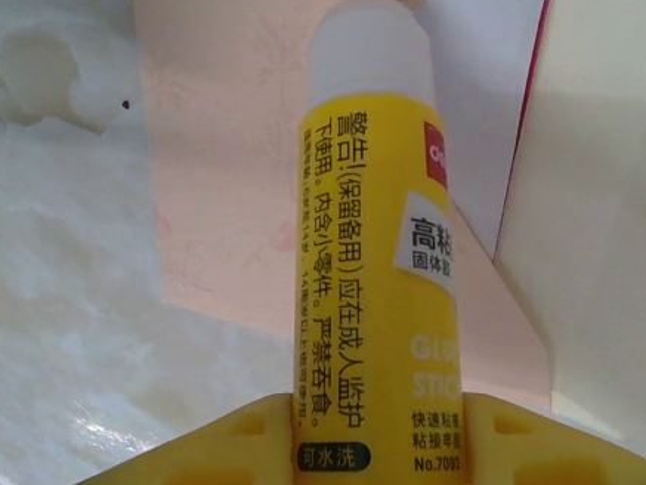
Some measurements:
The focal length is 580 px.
the white letter @ (516, 71) depth value = 4.2 inches
deeper object, the point at (19, 334) vs the yellow glue stick @ (364, 234) = the point at (19, 334)
the yellow glue stick @ (364, 234)–the white letter @ (516, 71) distance = 2.0 inches
the point at (68, 210) camera distance = 7.0 inches
farther of the point at (111, 237) and the point at (330, 85) = the point at (111, 237)
